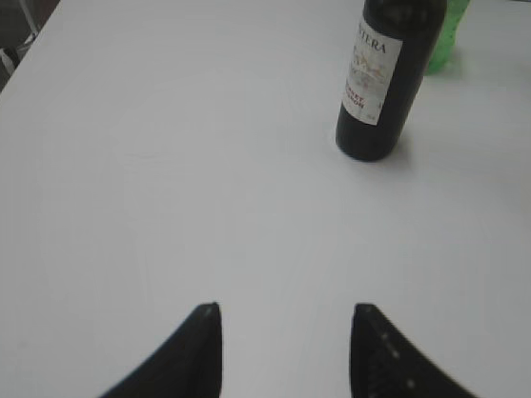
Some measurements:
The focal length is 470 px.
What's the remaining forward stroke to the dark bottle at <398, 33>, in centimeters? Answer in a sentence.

Counting only the direction the gripper points, the dark bottle at <398, 33> is ahead of the jaw tips by 25.6 cm.

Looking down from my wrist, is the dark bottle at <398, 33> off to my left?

No

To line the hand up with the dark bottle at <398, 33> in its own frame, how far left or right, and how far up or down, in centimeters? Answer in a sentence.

The sideways and vertical offset from the gripper's axis to the dark bottle at <398, 33> is 8.2 cm right and 7.1 cm up.

